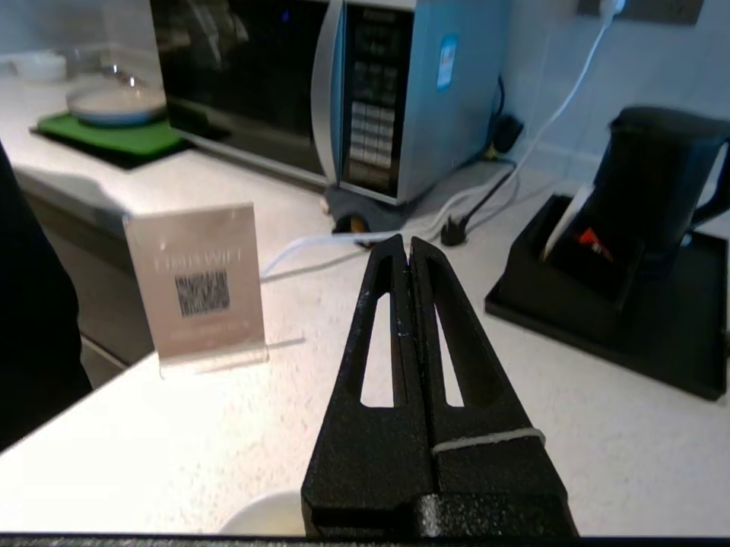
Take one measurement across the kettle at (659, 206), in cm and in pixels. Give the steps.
Real size ≈ 17.5 cm
Edge pixels: (643, 258), (688, 113)
Apparent size = sqrt((688 - 643)^2 + (258 - 113)^2) = 152 px
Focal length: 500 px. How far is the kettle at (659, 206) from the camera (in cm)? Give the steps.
Distance = focal length * real size / apparent size = 500 * 17.5 / 152 = 57.6 cm
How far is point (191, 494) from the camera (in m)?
0.356
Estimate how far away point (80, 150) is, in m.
0.899
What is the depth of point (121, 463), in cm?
37.4
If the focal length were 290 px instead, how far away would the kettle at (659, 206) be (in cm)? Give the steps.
Distance = focal length * real size / apparent size = 290 * 17.5 / 152 = 33.4 cm
